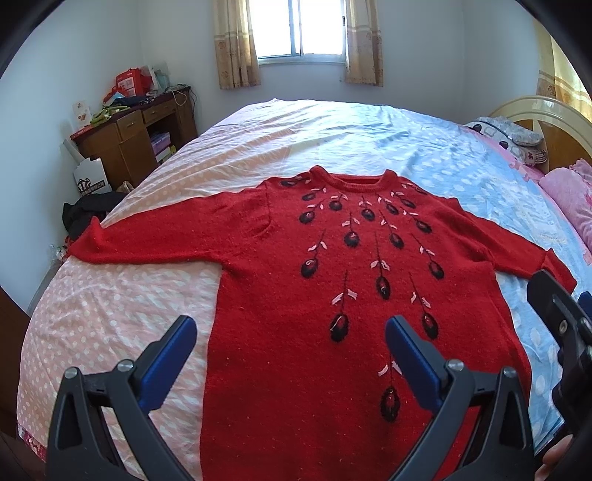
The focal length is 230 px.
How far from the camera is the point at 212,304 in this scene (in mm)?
235

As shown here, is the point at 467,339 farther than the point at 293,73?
No

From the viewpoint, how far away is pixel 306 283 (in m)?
0.243

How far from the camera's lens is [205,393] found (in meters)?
0.166

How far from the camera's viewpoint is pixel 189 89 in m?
1.704

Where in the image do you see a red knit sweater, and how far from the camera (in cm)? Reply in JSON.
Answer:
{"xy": [296, 281], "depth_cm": 24.5}

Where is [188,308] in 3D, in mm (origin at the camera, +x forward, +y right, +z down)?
(230, -111, 61)

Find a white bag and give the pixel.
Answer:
[92, 181]

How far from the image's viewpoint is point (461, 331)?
0.181 meters

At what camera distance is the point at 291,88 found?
174.1cm

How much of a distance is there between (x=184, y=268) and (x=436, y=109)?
99.21 inches

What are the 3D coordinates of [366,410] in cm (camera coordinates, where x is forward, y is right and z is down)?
(14.8, 6.4, 13.1)

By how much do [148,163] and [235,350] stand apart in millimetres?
1801

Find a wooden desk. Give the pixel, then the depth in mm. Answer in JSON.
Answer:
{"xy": [133, 137], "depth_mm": 1197}

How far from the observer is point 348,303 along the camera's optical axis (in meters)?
0.221

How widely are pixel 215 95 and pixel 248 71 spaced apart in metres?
0.432

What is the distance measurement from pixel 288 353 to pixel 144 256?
0.234 meters

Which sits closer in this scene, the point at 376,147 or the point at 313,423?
the point at 313,423

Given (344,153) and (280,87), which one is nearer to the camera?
(344,153)

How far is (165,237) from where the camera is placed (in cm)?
29.8
